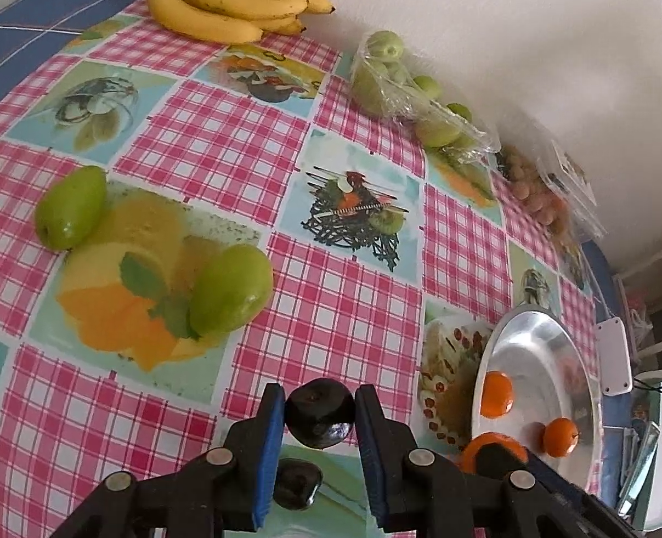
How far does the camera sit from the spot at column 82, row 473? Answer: 11.2 cm.
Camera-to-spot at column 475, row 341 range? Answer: 26.8 cm.
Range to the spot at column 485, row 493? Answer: 6.2 cm.
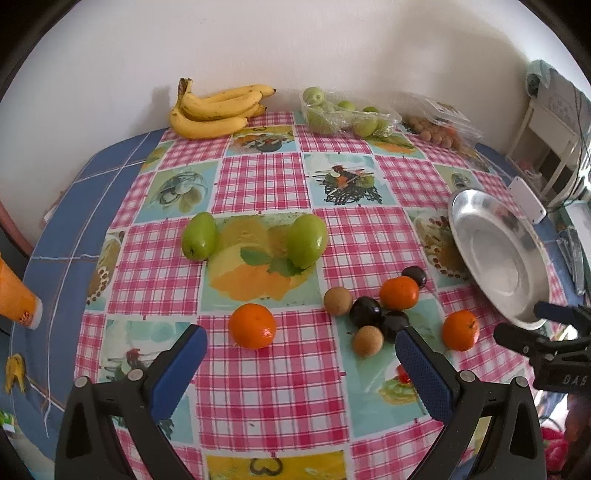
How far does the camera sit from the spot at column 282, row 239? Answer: 24.6 cm.
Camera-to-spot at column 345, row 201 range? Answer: 28.2 cm.
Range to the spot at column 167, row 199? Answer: 27.8 cm.
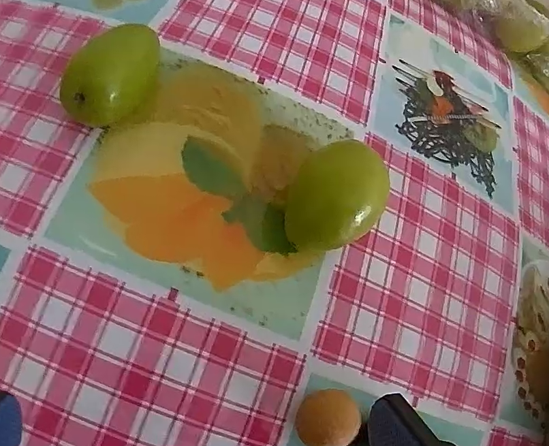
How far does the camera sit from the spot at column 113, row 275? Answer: 15.4 cm.
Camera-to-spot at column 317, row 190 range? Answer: 16.6 cm.
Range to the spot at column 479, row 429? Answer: 18.8 cm.
